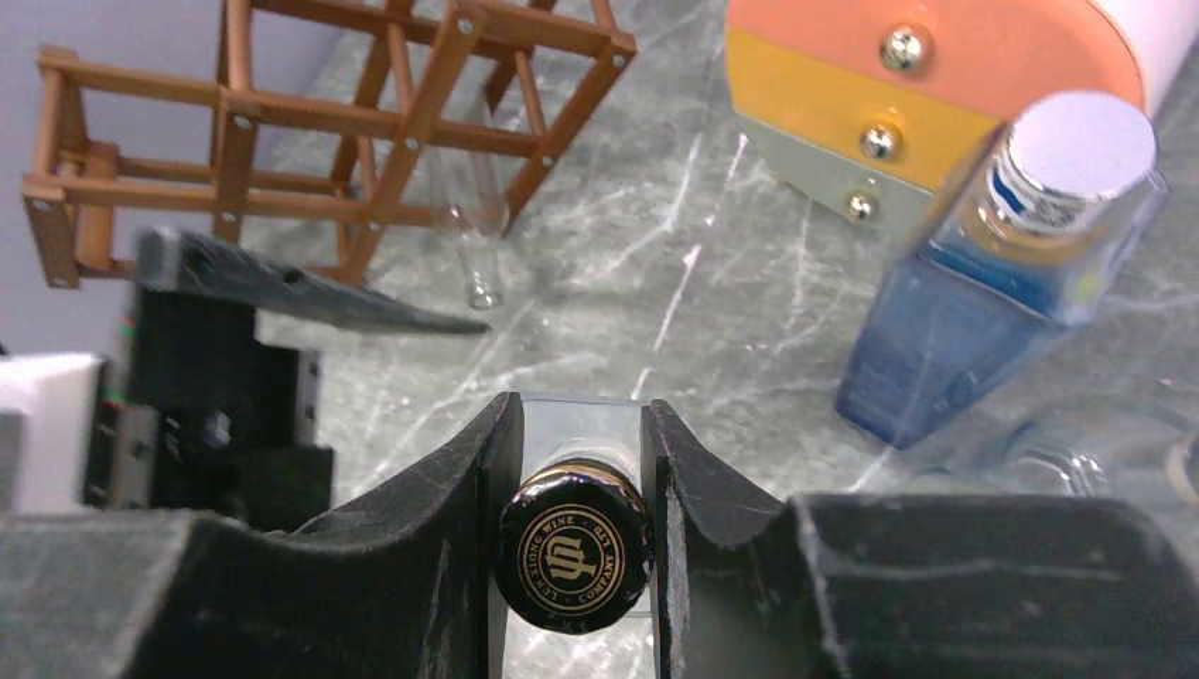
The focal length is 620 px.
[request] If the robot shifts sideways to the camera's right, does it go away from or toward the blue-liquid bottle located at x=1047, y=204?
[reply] toward
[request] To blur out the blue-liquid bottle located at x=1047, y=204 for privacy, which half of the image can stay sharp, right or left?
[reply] left
